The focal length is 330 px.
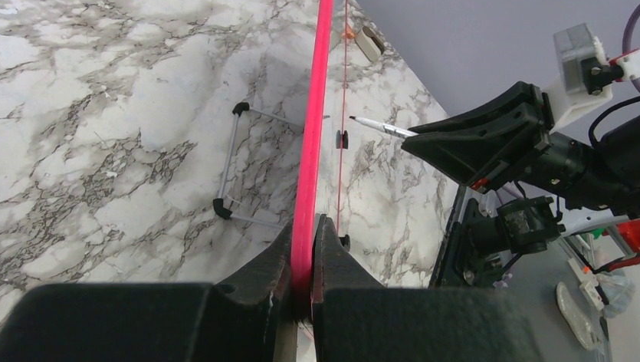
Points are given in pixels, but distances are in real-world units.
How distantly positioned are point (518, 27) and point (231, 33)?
56.6 cm

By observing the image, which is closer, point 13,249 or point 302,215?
point 302,215

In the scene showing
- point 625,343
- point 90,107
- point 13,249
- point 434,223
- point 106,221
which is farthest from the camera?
point 625,343

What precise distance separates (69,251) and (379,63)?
60.9 cm

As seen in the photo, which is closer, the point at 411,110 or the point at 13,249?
the point at 13,249

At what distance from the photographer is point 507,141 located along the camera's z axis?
0.296m

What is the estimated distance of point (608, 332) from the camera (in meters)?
0.837

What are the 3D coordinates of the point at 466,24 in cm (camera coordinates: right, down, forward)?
(31.1, -33.3, 69.6)

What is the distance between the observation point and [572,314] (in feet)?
2.429

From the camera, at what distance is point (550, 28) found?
63.4 cm

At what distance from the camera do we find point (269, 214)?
39.0 centimetres

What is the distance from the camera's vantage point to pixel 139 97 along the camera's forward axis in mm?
352

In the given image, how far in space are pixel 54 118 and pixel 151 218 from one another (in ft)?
0.402

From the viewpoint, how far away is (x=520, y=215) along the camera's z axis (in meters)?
0.528

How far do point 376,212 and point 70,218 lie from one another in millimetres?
373

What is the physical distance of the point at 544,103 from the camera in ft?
0.968

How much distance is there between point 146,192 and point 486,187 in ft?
1.112

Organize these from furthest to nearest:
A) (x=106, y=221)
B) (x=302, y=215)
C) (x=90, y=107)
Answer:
(x=90, y=107), (x=106, y=221), (x=302, y=215)

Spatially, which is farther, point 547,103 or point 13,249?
point 547,103

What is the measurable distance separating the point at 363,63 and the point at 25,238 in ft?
1.881

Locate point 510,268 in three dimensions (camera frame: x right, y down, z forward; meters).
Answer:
(0.390, 0.180, 0.668)

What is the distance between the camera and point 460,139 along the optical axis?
0.319 metres

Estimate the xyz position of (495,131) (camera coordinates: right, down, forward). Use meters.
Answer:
(0.158, -0.045, 0.295)
